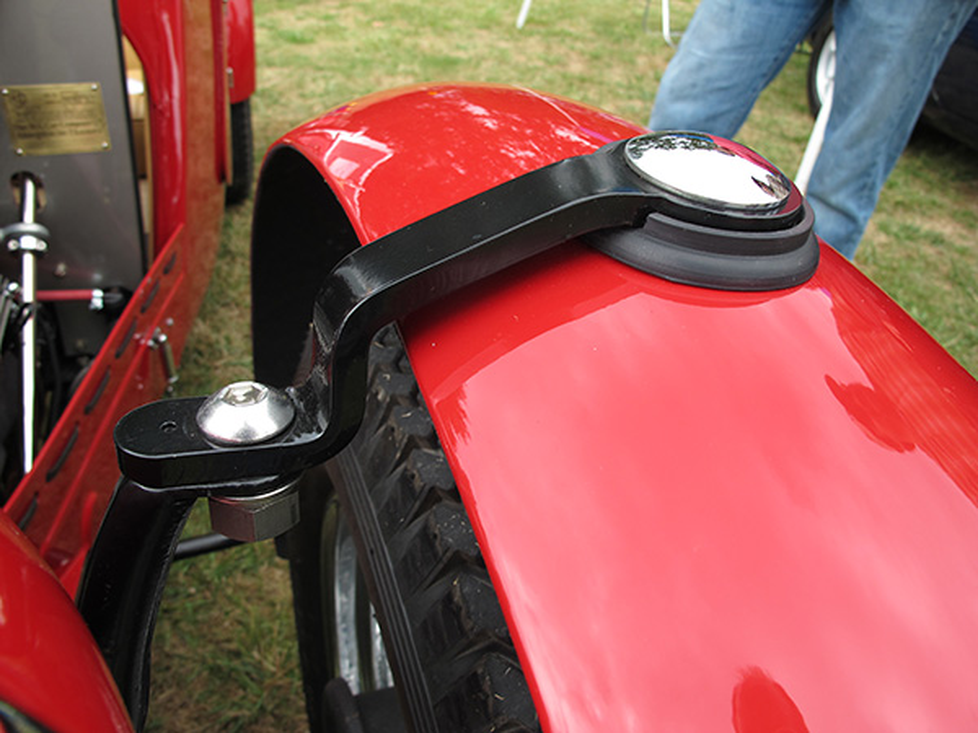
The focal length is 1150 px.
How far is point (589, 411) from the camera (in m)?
0.426
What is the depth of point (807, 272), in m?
0.488
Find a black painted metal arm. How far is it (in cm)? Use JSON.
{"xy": [390, 298], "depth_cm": 43.8}
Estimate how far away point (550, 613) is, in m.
0.380
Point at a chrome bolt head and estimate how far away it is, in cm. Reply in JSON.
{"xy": [708, 171], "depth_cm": 49.1}
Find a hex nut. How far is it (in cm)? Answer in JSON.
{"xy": [255, 515], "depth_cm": 44.4}
